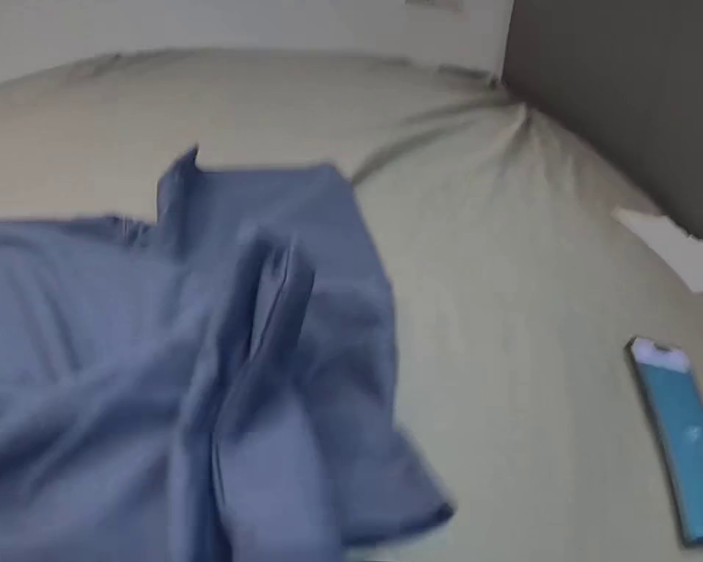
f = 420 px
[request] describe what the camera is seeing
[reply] A crumpled blue-grey garment lies on a beige sheet, with a phone at the right edge and a dark panel in the upper right corner.
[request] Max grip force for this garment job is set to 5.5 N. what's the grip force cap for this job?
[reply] The grip force cap is 5.5 N.
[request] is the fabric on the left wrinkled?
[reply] Yes, it's wrinkled.
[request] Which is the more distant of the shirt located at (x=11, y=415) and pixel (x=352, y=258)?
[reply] Pixel (x=352, y=258)
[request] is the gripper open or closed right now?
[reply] I can't tell, the gripper's fingers aren't visible in this photo.
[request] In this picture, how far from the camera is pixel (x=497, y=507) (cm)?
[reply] Around 18.2cm
